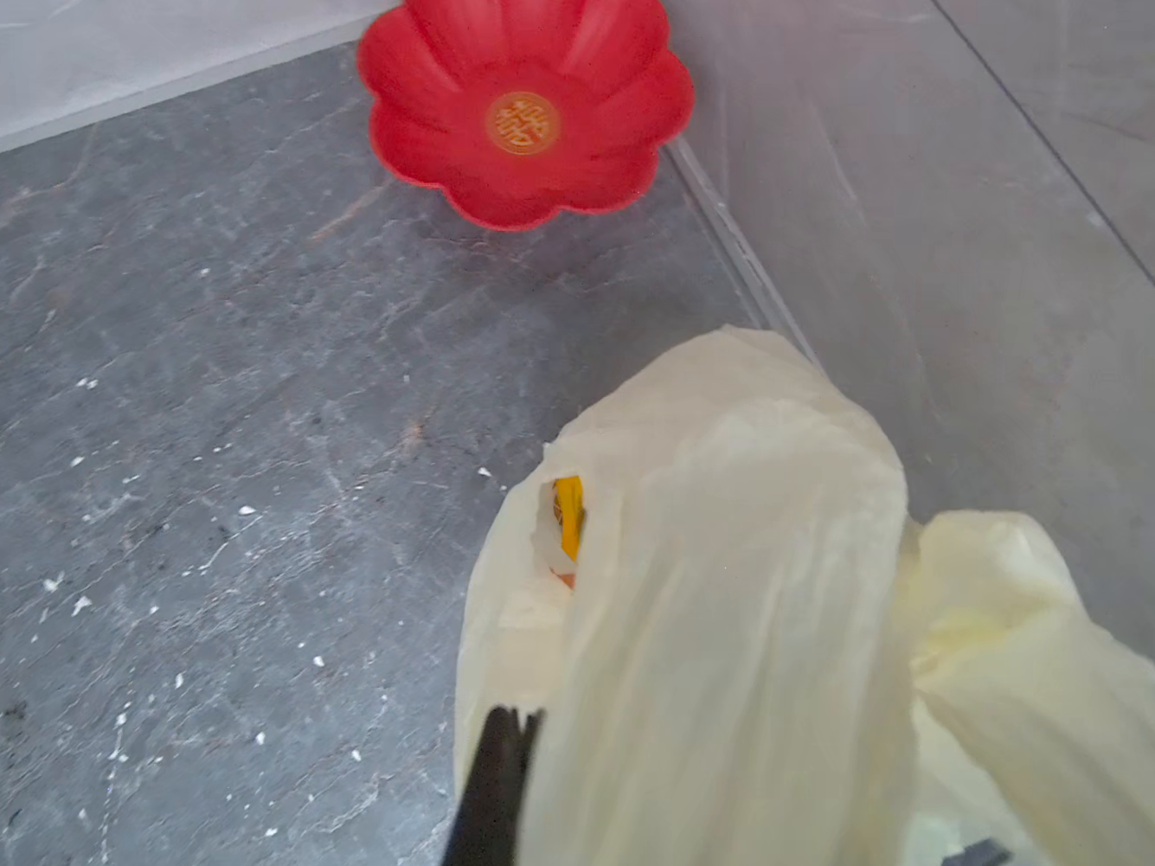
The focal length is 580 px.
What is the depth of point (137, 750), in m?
0.352
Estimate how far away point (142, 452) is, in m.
0.404
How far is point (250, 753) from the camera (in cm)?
35.4
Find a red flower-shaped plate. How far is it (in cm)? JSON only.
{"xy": [530, 85], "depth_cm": 50.3}
